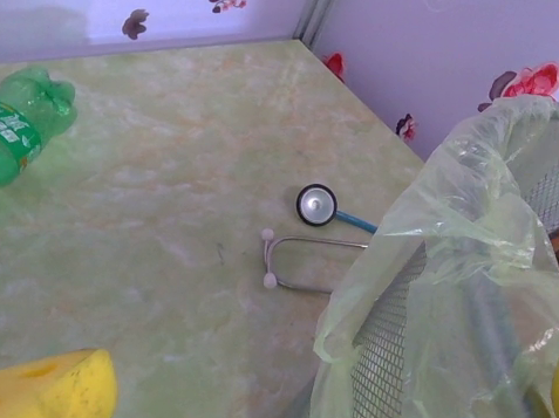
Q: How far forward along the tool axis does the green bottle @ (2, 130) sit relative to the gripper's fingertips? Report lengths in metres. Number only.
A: 0.260
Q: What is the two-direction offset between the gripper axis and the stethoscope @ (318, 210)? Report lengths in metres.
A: 0.018 to the left / 0.179 down
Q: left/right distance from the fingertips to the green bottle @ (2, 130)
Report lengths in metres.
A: 0.256 to the left
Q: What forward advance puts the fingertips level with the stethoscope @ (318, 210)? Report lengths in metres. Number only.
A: 0.361
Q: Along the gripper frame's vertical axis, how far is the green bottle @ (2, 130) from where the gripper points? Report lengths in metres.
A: 0.051 down
